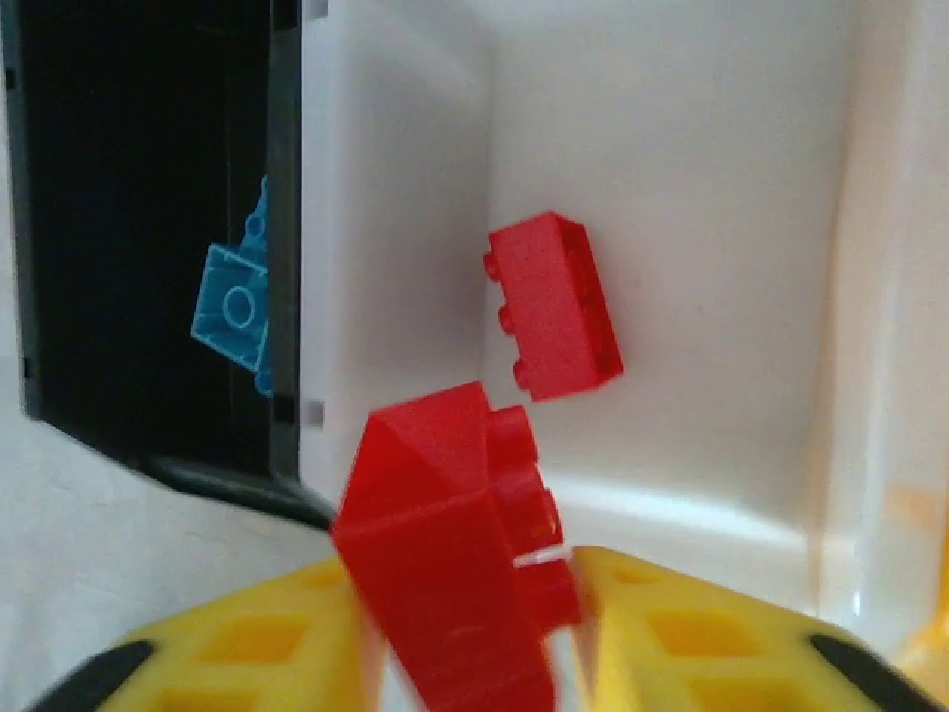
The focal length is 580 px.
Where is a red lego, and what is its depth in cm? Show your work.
Pixel: (555, 312)
Edges: (526, 219), (574, 392)
Apparent size = sqrt((574 - 526)**2 + (392 - 219)**2) = 180 px
True size ~ 4.8 cm
Distance from the camera = focal length * true size / apparent size = 580 * 4.8 / 180 = 15.5 cm
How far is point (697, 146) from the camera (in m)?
0.164
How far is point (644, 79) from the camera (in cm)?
16.8
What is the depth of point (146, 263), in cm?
21.6
